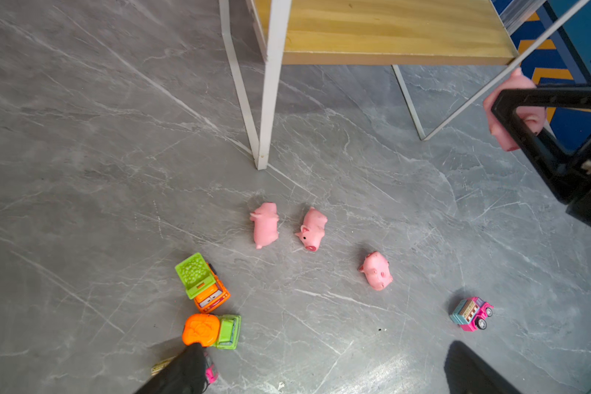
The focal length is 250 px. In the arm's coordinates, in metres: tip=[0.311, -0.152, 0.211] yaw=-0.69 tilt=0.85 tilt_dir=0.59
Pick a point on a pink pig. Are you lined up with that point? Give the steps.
Pink pig: pixel (530, 115)
Spot straight below the gripper: (267, 326)
Gap right in the image ≈ 0.149 m
Gap up in the image ≈ 0.133 m
Image right, in the arm's axes = (cos(yaw), sin(yaw)) = (cos(-0.69), sin(-0.69)) = (0.771, -0.637)
Image up, in the arm's axes = (-sin(yaw), cos(yaw)) = (0.637, 0.771)
Move = gap right * image right + gap up * image up = 0.149 * (0.771, -0.637) + 0.133 * (0.637, 0.771) = (0.200, 0.008) m
New position = tip + move = (0.311, -0.152) + (0.200, 0.008) = (0.511, -0.144) m
Length of the move = sqrt(0.200^2 + 0.008^2) = 0.200 m
Lined up (within 0.02 m)? 0.200 >= 0.02, so no
